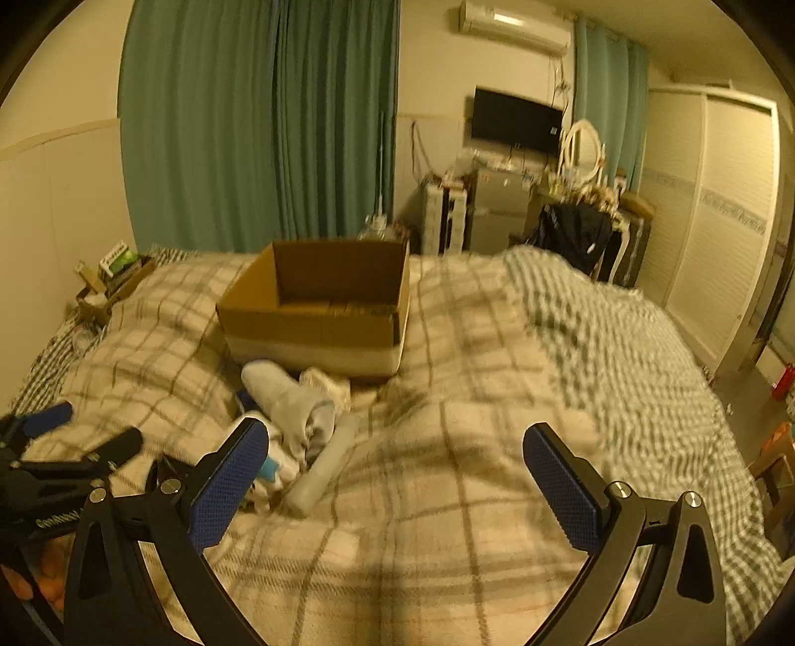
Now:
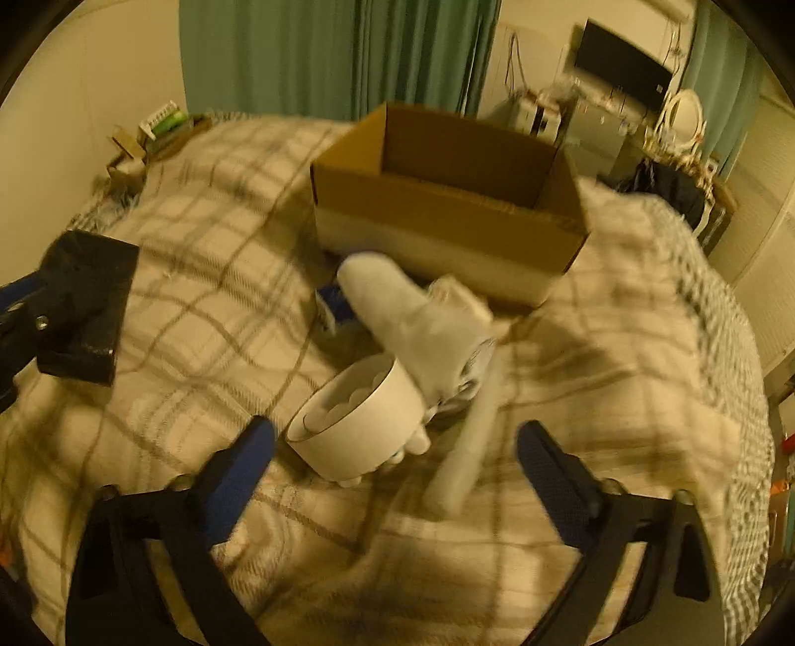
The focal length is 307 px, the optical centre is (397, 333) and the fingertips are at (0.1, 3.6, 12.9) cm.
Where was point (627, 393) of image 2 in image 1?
[422, 416]
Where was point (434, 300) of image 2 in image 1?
[302, 385]
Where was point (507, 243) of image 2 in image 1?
[343, 336]
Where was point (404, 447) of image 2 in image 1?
[279, 477]
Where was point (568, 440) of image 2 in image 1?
[376, 456]
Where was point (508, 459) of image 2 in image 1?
[342, 476]
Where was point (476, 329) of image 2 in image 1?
[318, 396]
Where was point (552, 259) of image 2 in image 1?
[380, 339]
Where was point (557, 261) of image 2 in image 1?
[385, 339]
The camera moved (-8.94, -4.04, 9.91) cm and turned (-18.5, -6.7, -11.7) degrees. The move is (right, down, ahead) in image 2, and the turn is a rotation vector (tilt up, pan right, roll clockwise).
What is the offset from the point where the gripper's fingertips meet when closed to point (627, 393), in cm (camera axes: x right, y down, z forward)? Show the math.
Same point in image 1: (422, 416)
Lens distortion: too large to triangulate
Estimated depth: about 13.5 cm
Right of the camera: about 13.0 cm
Down from the camera: about 3.4 cm
Offset = (right, down, depth) - fingertips = (13.0, 3.4, 13.5) - (0.1, 3.6, 12.9) = (12.9, -0.2, 0.6) cm
Between the fingers? no
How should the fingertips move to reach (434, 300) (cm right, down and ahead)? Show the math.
Same point in image 1: (302, 385)
Lens distortion: too large to triangulate
Estimated depth: about 20.2 cm
Right of the camera = (x - centre x) * depth / focal length = (434 - 397) * 20.2 / 307 = 2.4 cm
Down from the camera = (y - centre y) * depth / focal length = (300 - 333) * 20.2 / 307 = -2.2 cm
Offset = (right, down, depth) - fingertips = (2.4, -2.2, 20.2) - (0.1, 3.6, 12.9) = (2.3, -5.8, 7.3) cm
Between the fingers? no
